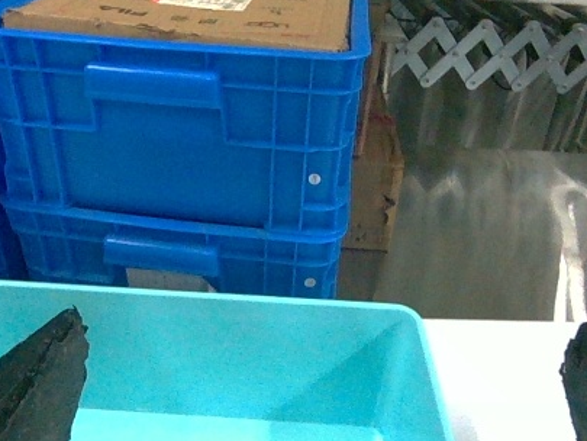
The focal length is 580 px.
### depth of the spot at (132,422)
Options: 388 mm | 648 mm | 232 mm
388 mm

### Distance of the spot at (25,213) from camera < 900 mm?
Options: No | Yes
Yes

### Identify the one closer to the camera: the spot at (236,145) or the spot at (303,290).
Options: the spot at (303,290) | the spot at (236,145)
the spot at (236,145)

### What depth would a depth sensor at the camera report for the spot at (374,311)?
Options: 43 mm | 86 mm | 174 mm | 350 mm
350 mm

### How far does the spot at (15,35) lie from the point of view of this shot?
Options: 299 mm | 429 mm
429 mm

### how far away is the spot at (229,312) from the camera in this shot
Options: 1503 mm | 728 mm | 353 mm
353 mm

